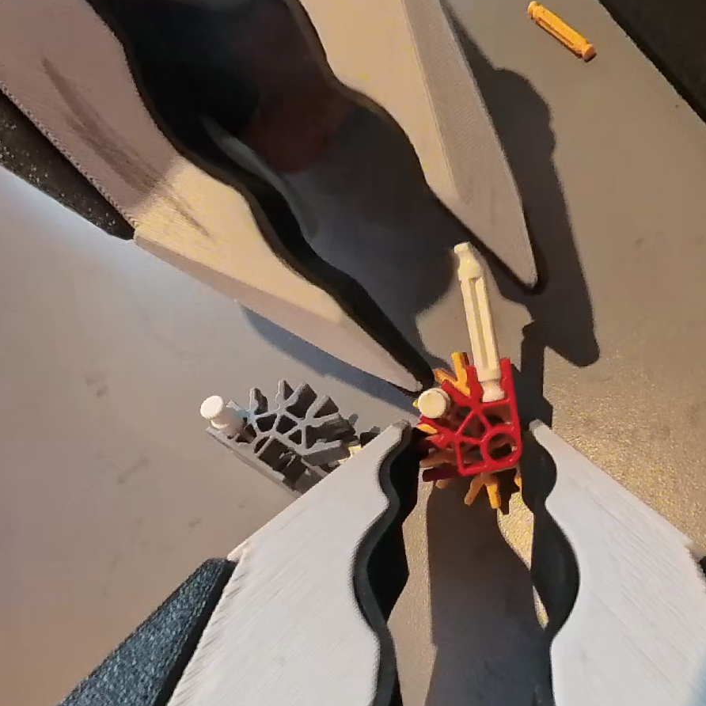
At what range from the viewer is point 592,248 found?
165 mm

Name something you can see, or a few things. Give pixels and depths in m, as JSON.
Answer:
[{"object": "red connector", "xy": [480, 429], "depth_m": 0.137}, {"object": "yellow connector", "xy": [493, 497], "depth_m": 0.143}]

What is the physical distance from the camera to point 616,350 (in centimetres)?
15.1

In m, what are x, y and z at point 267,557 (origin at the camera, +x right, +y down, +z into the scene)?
(-0.012, 0.031, 0.094)

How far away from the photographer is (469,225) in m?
0.12

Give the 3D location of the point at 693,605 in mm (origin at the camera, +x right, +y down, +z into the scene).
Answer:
(45, 33, 73)

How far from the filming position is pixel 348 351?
14.2 cm

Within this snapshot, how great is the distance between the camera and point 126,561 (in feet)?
0.65

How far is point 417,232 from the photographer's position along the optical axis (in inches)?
7.62

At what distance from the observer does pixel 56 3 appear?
140mm

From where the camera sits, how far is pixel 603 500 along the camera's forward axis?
9.7cm
